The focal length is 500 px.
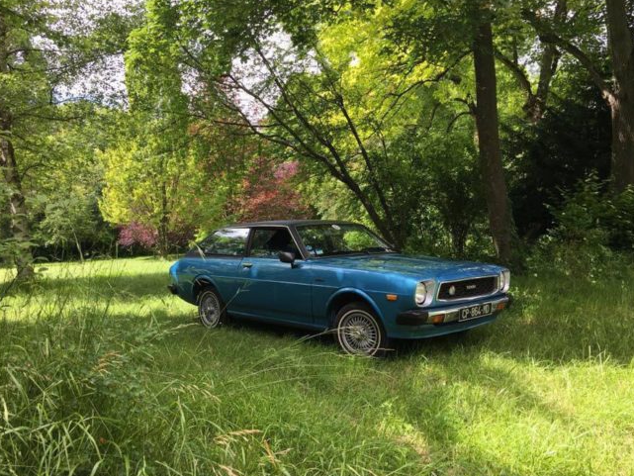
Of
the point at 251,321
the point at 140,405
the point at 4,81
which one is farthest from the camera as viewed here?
the point at 4,81

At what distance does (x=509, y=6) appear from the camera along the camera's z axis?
5.19 meters

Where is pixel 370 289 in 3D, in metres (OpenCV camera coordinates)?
(0.57, 0.54, 5.30)

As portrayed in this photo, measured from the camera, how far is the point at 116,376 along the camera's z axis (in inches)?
102

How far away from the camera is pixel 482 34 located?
835 centimetres

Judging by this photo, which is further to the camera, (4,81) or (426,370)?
(4,81)

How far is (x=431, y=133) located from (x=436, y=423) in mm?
9249

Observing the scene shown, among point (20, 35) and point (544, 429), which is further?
point (20, 35)

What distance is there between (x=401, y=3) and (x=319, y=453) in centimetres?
1041

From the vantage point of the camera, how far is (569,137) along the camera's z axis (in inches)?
522

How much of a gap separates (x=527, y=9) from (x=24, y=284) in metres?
9.13

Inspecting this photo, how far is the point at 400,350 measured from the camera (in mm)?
5684

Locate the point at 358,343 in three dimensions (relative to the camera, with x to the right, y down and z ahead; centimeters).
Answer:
(46, 116, 551)

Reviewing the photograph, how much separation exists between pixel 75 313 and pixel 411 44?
7220 millimetres

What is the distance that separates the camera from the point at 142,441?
2.43 meters

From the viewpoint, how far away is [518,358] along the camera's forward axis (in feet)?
16.8

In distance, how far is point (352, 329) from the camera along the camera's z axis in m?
5.49

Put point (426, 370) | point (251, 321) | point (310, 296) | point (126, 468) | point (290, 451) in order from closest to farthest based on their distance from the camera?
1. point (126, 468)
2. point (290, 451)
3. point (426, 370)
4. point (310, 296)
5. point (251, 321)

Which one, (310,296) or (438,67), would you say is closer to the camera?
(310,296)

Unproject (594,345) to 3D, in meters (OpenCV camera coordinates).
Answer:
(3.03, 1.17, 5.46)

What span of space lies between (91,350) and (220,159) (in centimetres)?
861

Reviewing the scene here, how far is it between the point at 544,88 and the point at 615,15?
7358 mm

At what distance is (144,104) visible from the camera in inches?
426
